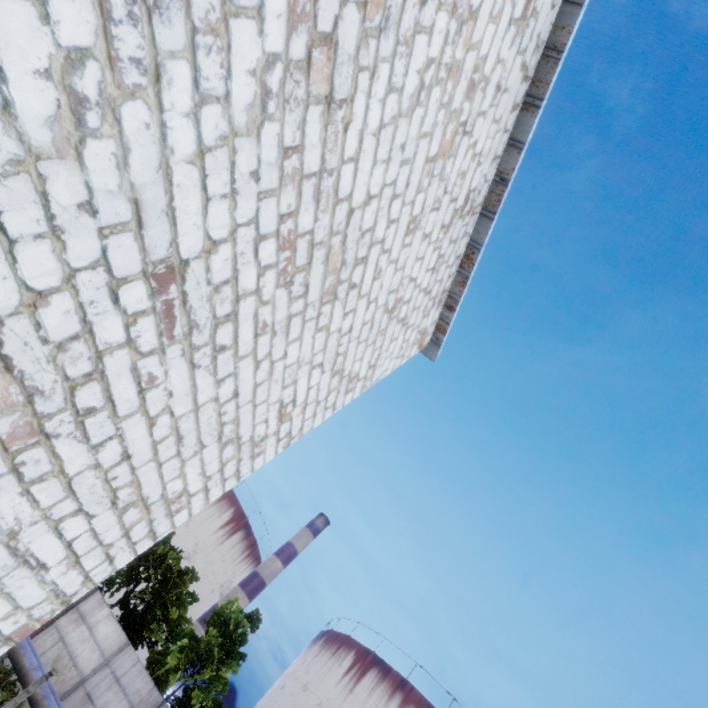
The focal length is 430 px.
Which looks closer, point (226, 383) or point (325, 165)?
point (325, 165)

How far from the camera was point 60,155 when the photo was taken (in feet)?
7.97

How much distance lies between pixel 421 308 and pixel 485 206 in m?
2.09

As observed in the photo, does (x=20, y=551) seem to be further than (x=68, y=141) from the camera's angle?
Yes

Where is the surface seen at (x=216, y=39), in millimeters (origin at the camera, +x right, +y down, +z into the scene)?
(-872, -1999, 2634)

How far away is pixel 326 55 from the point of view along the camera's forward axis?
3.27 m

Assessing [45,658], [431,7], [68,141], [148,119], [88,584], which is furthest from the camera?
[45,658]

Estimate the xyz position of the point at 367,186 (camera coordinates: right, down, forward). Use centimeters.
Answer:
(16, -186, 463)

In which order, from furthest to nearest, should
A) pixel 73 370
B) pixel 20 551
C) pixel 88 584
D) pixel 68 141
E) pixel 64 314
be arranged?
pixel 88 584, pixel 20 551, pixel 73 370, pixel 64 314, pixel 68 141

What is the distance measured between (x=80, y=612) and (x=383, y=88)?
24.3 m

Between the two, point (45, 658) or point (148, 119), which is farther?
point (45, 658)

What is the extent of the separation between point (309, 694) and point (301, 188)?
308 feet

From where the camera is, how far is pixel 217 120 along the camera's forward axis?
2.96 m

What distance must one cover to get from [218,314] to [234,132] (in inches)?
65.9

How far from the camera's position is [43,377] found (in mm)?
3195

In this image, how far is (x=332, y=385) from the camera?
7.01 meters

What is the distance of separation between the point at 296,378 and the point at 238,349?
145 cm

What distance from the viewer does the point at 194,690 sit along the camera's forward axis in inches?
831

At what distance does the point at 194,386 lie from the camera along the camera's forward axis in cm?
451

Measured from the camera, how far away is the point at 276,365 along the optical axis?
5413mm

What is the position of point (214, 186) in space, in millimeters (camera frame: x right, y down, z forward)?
(-1072, -1297, 3263)

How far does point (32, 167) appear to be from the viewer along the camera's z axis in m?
2.37

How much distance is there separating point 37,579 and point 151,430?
1.89 metres
